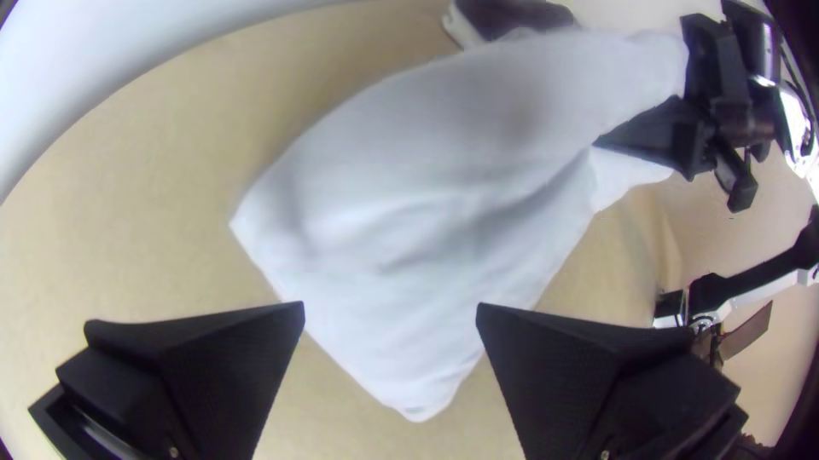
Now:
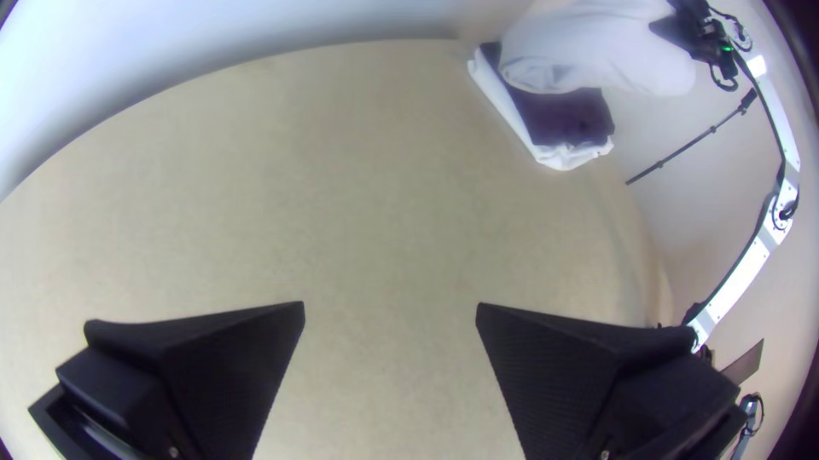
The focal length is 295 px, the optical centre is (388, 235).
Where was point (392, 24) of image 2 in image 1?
out of view
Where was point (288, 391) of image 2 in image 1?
hidden
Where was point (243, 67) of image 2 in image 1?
[192, 53]
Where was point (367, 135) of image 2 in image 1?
[330, 104]
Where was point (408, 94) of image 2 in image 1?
[376, 55]
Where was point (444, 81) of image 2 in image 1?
[418, 38]
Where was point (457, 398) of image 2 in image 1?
[458, 395]
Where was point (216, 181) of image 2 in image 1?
[165, 181]
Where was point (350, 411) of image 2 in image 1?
[336, 422]
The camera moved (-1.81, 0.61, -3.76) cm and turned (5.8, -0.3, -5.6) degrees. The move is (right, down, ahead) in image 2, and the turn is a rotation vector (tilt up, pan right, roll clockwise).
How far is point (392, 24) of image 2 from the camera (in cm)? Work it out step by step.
Same point in image 1: out of view, so can't triangulate
Depth ≈ 52.9 cm
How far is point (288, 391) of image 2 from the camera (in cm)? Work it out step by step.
Same point in image 1: hidden, so can't triangulate
Depth ≈ 18.2 cm
